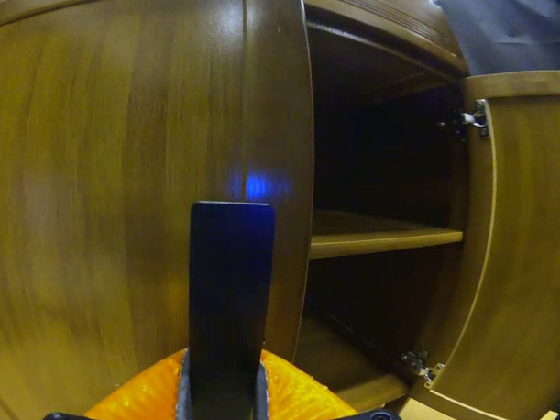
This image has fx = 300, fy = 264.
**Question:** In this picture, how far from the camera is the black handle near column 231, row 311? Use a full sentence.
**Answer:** Measured from the camera, the black handle near column 231, row 311 is 10.9 cm away.

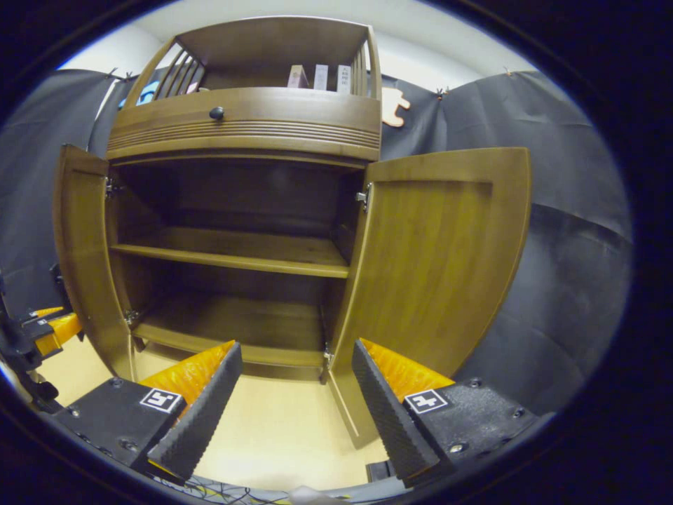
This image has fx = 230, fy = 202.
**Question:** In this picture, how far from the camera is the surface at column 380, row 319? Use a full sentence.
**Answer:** Measured from the camera, the surface at column 380, row 319 is 29.4 cm away.

